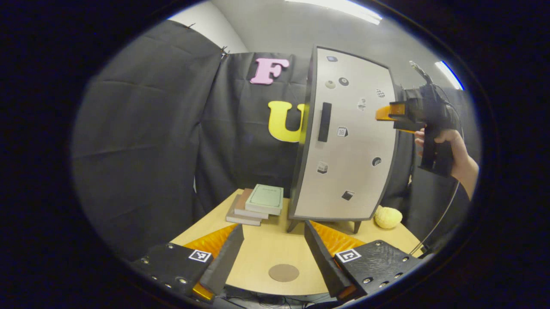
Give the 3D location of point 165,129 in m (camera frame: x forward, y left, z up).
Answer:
(0.593, 0.621, 0.177)

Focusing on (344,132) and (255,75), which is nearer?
(344,132)

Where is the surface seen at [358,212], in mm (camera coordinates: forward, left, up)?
(466, -367, -277)

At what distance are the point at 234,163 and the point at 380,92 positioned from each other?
1.00m

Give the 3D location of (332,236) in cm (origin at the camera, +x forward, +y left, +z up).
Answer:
(10.2, -5.7, -8.7)

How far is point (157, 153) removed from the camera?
556mm

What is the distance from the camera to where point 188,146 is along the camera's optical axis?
806 millimetres

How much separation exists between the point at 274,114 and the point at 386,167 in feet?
2.55

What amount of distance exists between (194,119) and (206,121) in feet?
0.37

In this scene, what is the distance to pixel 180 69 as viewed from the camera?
536mm

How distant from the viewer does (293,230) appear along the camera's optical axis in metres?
0.56

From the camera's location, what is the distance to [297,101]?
91.0 centimetres

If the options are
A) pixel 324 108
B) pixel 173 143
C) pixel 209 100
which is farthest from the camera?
pixel 209 100

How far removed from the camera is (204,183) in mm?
968

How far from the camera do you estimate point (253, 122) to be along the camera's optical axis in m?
0.93

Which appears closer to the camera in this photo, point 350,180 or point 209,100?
point 350,180

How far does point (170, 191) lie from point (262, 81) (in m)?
1.10

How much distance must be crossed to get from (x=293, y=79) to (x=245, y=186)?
100.9 centimetres

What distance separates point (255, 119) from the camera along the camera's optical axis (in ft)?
3.04

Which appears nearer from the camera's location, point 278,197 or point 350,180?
point 350,180

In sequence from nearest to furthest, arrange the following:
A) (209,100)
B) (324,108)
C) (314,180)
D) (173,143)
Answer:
(324,108) < (314,180) < (173,143) < (209,100)

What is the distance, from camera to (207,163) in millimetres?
935

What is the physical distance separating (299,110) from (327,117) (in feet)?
1.75
